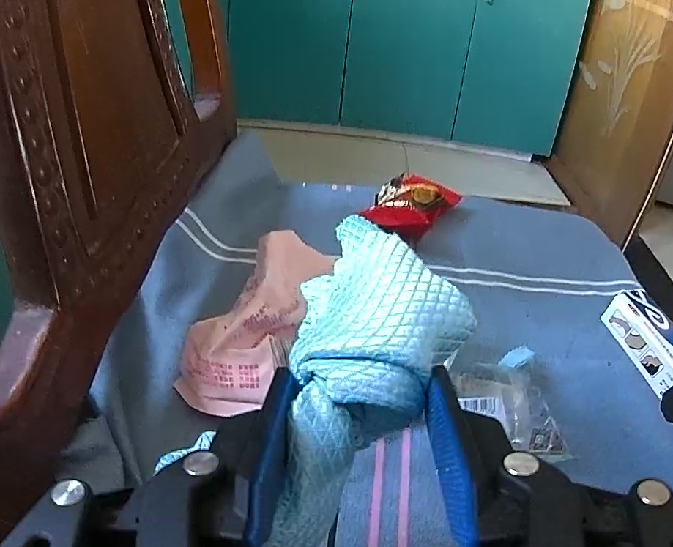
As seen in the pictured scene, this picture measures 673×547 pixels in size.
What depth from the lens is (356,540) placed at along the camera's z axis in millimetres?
191

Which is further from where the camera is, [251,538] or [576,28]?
[576,28]

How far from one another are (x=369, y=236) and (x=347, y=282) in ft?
0.068

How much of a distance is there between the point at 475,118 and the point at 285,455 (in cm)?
167.6

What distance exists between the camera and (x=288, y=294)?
0.266 meters

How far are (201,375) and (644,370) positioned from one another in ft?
0.776

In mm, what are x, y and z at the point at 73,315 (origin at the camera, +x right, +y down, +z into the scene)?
(-120, 19, 179)

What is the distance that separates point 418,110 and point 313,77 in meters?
0.403

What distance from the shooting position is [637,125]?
1.056m

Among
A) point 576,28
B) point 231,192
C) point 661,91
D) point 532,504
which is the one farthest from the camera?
point 576,28

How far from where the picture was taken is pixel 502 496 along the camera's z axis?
6.8 centimetres

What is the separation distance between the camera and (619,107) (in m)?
1.142

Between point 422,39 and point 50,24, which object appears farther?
point 422,39

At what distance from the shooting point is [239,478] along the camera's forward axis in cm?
7.3

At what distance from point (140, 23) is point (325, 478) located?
0.274 metres

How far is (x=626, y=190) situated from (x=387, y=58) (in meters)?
0.909

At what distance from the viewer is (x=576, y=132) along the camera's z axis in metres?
1.435

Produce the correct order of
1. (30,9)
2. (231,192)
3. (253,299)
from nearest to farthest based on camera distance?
(30,9)
(253,299)
(231,192)

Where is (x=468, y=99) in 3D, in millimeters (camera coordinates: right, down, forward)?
(477, -639, 1511)

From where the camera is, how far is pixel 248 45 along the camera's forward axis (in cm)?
142.3

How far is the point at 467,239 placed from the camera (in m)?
0.393

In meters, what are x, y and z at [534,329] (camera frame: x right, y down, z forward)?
(0.147, 0.043, 0.312)
